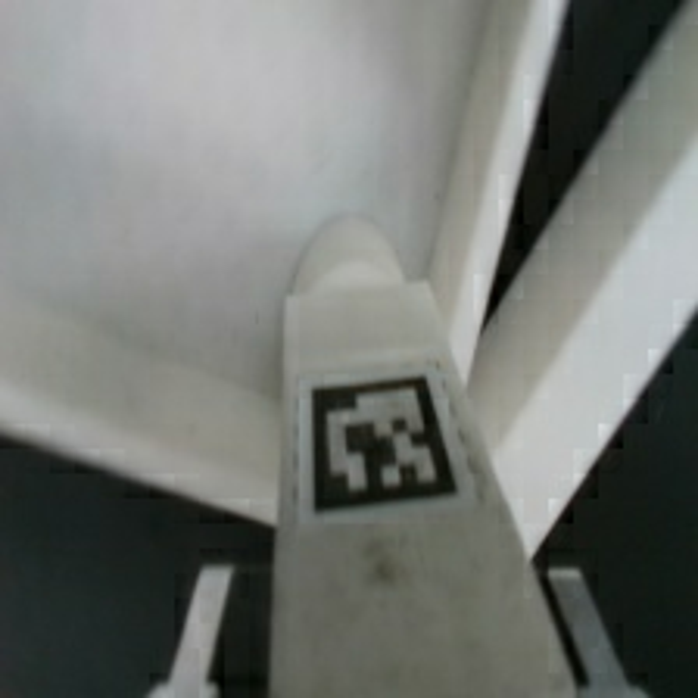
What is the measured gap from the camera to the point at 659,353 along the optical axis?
11.7cm

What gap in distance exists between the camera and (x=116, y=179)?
0.124 meters

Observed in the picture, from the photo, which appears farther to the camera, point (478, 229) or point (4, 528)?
point (4, 528)

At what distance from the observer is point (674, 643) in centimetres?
17.5

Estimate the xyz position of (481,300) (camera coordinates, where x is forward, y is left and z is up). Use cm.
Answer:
(11.0, -2.8, 0.5)

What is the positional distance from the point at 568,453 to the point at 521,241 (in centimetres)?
3.6

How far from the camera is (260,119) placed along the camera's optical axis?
0.405 feet

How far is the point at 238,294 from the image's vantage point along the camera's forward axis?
132 millimetres

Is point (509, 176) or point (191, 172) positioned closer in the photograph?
point (509, 176)

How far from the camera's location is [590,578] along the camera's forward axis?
0.165m

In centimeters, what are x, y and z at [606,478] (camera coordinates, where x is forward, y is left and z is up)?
(15.7, -8.0, -2.4)

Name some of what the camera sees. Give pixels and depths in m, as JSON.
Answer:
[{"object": "white tabletop", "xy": [188, 219], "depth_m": 0.127}]

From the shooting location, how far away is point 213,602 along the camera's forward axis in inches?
3.02

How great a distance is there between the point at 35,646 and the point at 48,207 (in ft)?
0.268

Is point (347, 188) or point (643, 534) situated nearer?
point (347, 188)

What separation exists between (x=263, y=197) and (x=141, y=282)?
34mm

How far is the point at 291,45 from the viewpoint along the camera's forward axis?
120 mm
